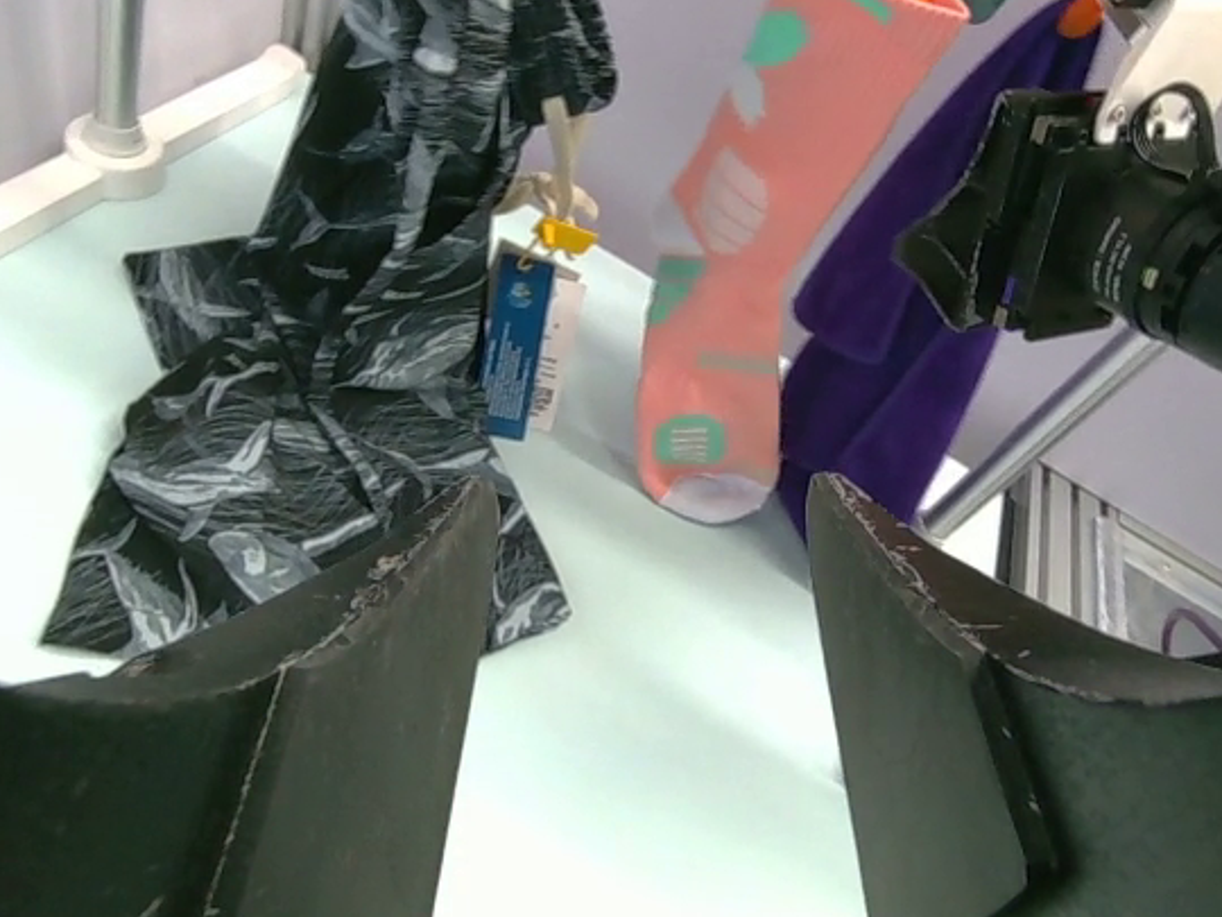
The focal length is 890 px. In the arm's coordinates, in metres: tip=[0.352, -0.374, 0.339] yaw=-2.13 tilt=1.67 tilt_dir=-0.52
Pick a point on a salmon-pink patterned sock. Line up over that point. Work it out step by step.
Salmon-pink patterned sock: at (725, 275)
Where the gripper would land: below the picture
Offset right in the picture ≈ 0.094 m
Offset up in the picture ≈ 0.284 m
Picture right, in the arm's axes = (cos(yaw), sin(yaw)) = (cos(-2.13), sin(-2.13)) = (-0.531, -0.848)
Picture up, in the arm's axes = (-sin(yaw), cos(yaw)) = (0.848, -0.531)
Move = offset right × picture right + offset up × picture up = 0.094 × (-0.531, -0.848) + 0.284 × (0.848, -0.531) = (0.191, -0.231) m
Target = tip + move = (0.352, -0.374) + (0.191, -0.231) = (0.543, -0.605) m
Distance to move = √(0.191² + (-0.231)²) = 0.300 m
Lined up to begin with (within 0.02 m)? 0.300 ≥ 0.02, so no
